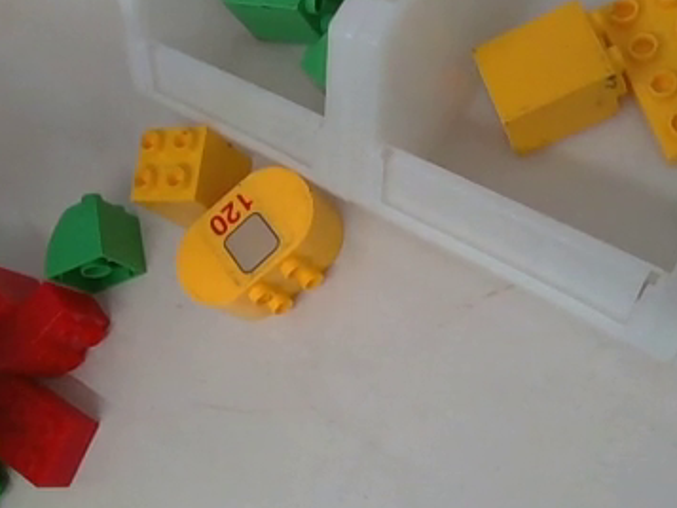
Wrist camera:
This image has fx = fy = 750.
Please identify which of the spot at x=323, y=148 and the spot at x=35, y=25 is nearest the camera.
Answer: The spot at x=323, y=148
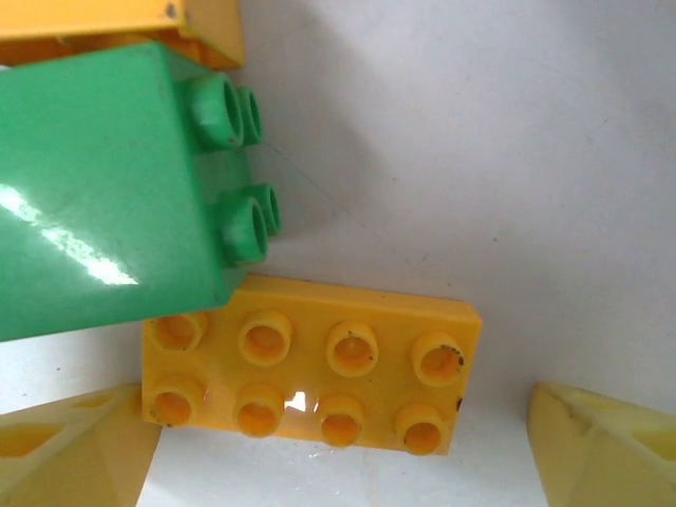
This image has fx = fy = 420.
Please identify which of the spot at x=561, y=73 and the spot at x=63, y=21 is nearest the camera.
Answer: The spot at x=63, y=21
